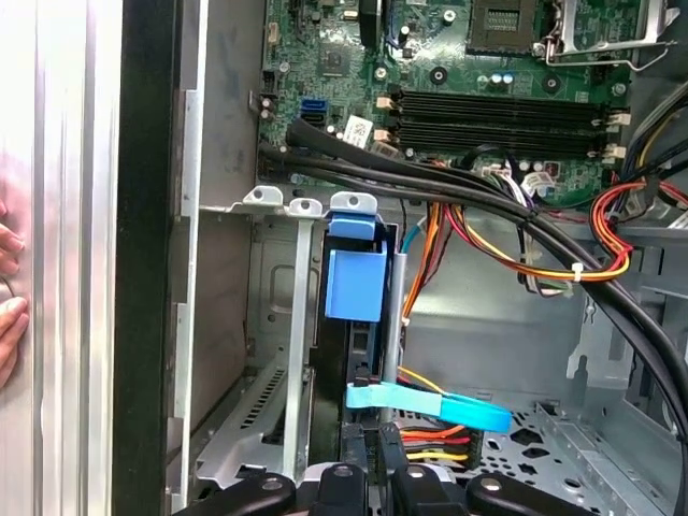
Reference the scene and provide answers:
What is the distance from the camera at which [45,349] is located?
0.344 metres

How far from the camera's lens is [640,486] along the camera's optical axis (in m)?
0.229

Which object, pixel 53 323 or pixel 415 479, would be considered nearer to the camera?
pixel 415 479

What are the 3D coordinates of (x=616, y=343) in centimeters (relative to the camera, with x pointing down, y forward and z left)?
(4.9, 25.4, -16.4)

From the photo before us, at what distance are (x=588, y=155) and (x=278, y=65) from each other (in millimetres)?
218

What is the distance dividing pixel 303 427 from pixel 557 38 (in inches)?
11.10

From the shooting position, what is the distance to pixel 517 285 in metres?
0.315

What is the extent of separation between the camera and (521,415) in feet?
1.001

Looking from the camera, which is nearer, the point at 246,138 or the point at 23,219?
the point at 246,138

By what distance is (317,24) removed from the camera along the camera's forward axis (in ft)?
0.940

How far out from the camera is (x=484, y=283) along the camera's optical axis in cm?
31.7

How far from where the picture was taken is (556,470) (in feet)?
0.780

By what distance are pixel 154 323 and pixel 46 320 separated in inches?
10.21

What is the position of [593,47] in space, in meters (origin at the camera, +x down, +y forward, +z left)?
(-0.135, 0.264, -0.157)

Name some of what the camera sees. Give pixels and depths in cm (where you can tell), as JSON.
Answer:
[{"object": "flat blue data cable", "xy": [430, 404]}, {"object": "disk", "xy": [354, 282], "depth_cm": 16.3}, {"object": "metal drive cage", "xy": [282, 324], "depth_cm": 32.5}]

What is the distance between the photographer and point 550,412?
0.309m

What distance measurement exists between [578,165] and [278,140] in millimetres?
206

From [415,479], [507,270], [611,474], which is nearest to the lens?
[415,479]
